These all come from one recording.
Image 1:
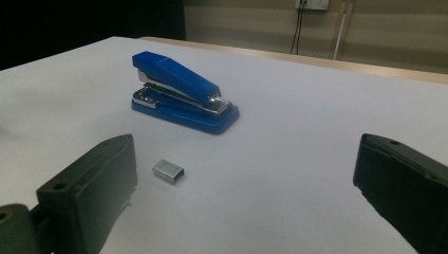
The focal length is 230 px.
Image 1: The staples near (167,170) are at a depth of 18.9 centimetres.
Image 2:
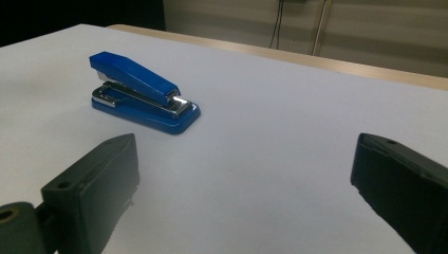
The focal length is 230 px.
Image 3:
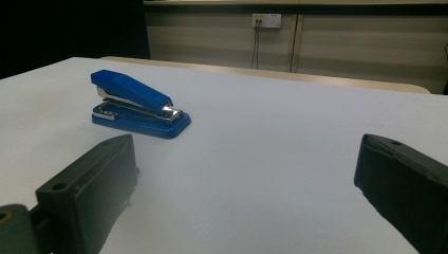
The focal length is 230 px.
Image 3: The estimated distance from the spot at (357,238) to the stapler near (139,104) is 25.3 centimetres.
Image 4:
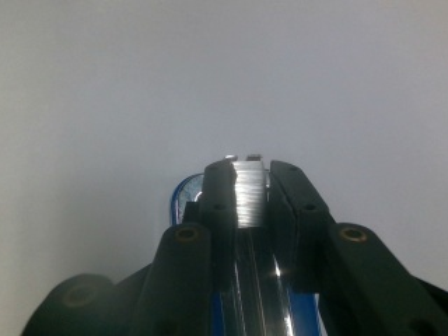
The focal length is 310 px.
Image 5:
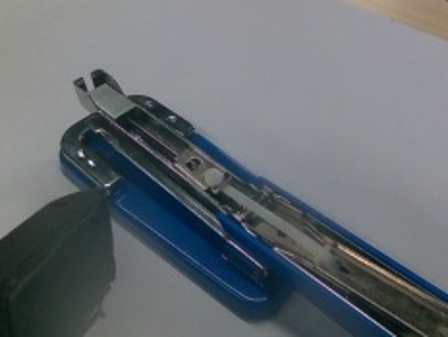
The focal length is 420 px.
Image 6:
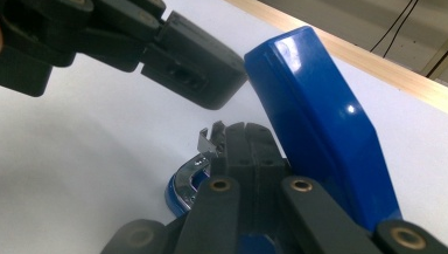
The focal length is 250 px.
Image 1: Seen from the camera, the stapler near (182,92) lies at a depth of 24.7 centimetres.
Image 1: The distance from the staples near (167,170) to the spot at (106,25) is 93.2 centimetres.
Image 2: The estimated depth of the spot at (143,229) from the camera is 15.9 centimetres.
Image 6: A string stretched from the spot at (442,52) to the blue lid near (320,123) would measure 135.7 centimetres.
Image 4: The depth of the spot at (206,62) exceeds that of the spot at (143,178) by 3.2 centimetres.
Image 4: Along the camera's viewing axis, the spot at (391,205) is 15.5 centimetres out.
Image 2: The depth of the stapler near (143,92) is 24.1 centimetres.
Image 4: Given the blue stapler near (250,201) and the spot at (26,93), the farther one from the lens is the spot at (26,93).
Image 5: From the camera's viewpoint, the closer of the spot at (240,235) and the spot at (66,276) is the spot at (66,276).
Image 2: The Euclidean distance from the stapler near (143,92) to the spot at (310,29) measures 132.9 centimetres.
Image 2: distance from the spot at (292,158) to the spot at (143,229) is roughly 13.6 centimetres
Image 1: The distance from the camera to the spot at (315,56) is 138.6 centimetres.
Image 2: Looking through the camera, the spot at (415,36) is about 114.6 centimetres away.
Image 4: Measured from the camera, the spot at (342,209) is 15.2 centimetres away.
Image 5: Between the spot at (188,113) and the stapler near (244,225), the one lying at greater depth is the spot at (188,113).
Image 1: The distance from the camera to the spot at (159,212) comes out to 16.4 centimetres.
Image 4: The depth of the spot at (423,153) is 17.0 centimetres.
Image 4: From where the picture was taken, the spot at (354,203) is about 15.4 centimetres away.
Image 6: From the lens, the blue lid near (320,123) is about 7.1 centimetres away.
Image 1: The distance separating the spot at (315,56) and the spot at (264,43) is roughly 32.0 centimetres.
